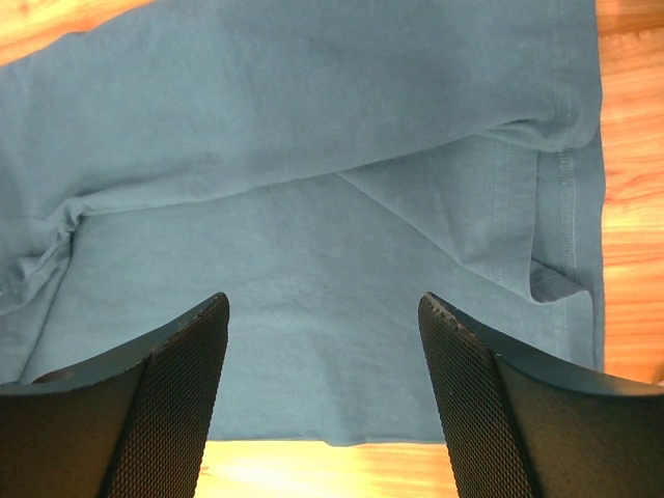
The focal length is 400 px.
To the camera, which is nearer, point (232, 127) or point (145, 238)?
point (232, 127)

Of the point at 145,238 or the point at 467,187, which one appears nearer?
the point at 467,187

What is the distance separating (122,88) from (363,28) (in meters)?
0.175

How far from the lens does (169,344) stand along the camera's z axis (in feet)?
0.306

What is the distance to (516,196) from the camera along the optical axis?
9.34 inches

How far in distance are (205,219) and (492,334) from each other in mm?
239

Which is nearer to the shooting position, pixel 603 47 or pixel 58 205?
pixel 603 47

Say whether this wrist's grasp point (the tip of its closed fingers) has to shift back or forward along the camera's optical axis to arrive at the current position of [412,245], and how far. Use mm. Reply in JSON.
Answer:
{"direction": "forward", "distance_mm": 113}

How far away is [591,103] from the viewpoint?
0.213m

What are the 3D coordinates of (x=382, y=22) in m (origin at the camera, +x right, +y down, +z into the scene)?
(0.032, -0.130, 0.230)

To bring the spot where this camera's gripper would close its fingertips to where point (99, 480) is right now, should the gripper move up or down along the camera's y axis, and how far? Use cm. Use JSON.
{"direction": "down", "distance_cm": 2.0}

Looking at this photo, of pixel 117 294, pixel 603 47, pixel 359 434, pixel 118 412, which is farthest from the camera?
pixel 117 294

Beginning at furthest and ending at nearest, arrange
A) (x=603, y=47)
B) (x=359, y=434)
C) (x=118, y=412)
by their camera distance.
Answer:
(x=359, y=434), (x=603, y=47), (x=118, y=412)

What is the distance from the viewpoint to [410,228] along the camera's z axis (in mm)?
259

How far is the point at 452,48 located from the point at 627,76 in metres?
0.091

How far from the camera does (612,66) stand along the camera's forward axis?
20.8 centimetres

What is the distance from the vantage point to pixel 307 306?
0.964 ft

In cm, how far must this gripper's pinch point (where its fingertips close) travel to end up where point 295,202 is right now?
13.7

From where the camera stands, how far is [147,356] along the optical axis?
85mm

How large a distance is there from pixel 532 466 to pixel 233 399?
1.000 feet

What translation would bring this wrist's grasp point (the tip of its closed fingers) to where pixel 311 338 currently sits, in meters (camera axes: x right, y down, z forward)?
(-0.011, 0.048, 0.151)

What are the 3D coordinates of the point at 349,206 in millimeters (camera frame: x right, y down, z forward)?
(14, -27, 266)

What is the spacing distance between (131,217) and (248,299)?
0.113 meters

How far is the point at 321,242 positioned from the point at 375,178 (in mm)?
57

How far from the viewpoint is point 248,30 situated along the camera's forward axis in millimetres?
250

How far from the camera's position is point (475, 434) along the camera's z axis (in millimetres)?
93

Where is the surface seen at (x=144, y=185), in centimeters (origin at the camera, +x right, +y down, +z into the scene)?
(-13.7, -4.7, 30.0)
